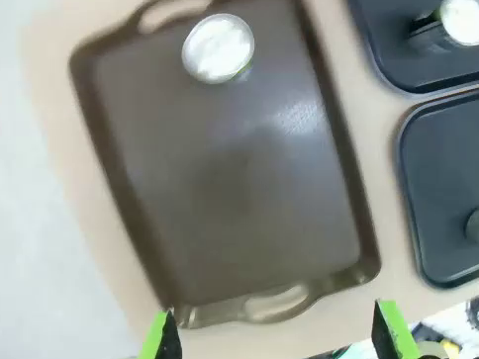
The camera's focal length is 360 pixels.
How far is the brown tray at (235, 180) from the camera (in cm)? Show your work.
Real size ~ 28.4 cm
Edges: (113, 195), (342, 116)
Apparent size = sqrt((342 - 113)**2 + (195 - 116)**2) = 242 px
Depth = focal length * real size / apparent size = 360 * 28.4 / 242 = 42.2 cm
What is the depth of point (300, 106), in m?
0.394
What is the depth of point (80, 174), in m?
0.412
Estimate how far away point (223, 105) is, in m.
0.392
